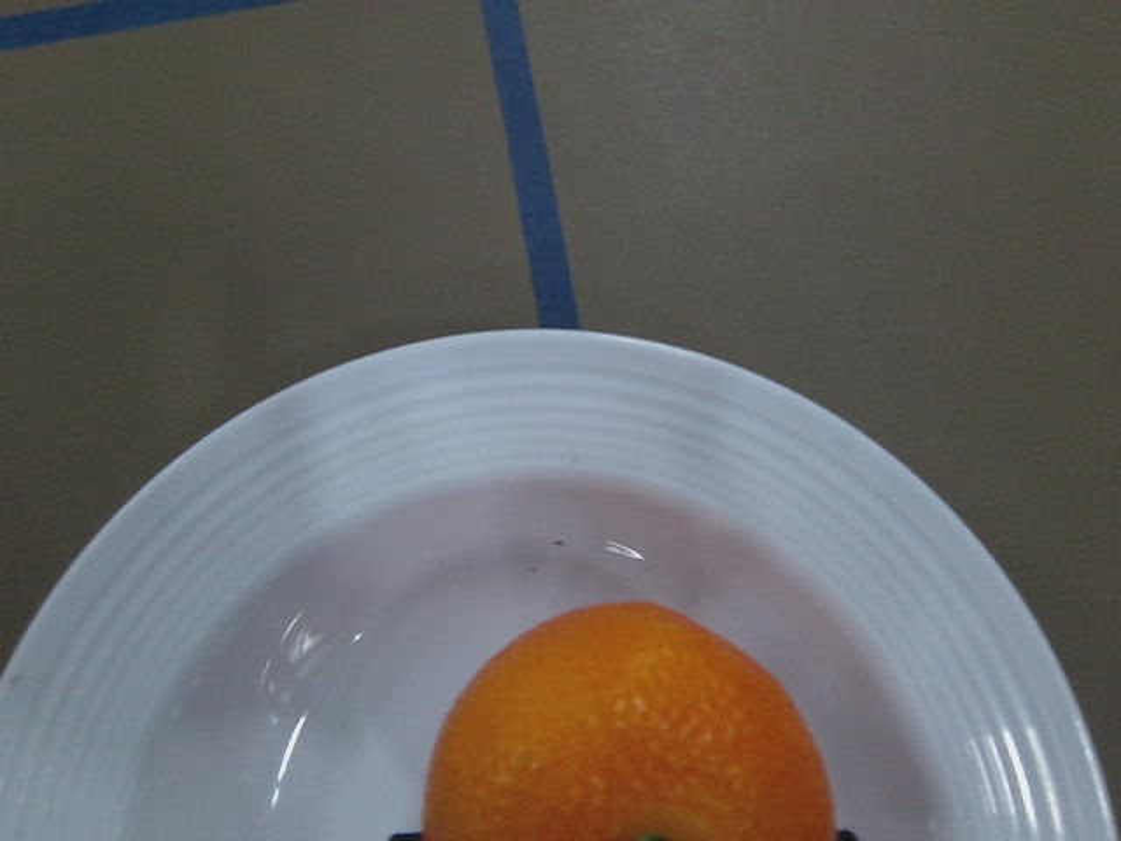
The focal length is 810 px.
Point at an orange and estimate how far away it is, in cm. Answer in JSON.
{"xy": [620, 722], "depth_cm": 12.7}
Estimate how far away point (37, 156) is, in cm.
21.3
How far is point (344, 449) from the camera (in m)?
0.162
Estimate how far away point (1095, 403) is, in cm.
20.1
